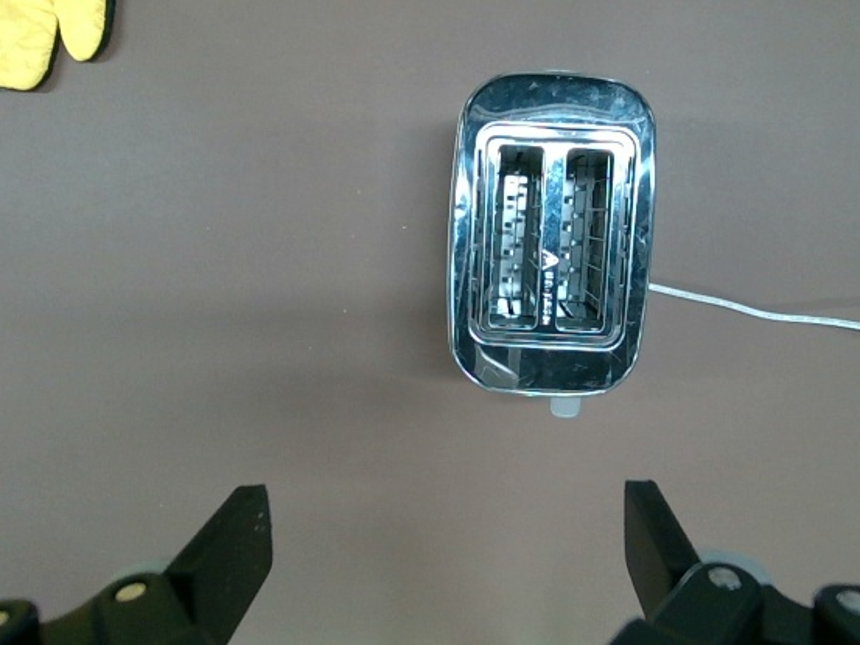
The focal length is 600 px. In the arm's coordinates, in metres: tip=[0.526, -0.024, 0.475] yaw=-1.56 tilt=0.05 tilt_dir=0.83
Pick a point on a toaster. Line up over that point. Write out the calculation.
Toaster: pixel (552, 257)
Going straight down, the gripper lands at: (483, 319)
Error right in the image ≈ 0.054 m
Error up in the image ≈ 0.047 m
Image right, in the arm's axes = (cos(yaw), sin(yaw)) = (cos(-1.56), sin(-1.56)) = (0.011, -1.000)
Image up, in the arm's axes = (-sin(yaw), cos(yaw)) = (1.000, 0.011)
Move = error right × image right + error up × image up = 0.054 × (0.011, -1.000) + 0.047 × (1.000, 0.011) = (0.048, -0.053) m
Goal = tip + move = (0.526, -0.024) + (0.048, -0.053) = (0.574, -0.077) m
Length of the move = √(0.048² + (-0.053)²) = 0.072 m
Already lined up (within 0.02 m)? 0.072 ≥ 0.02, so no
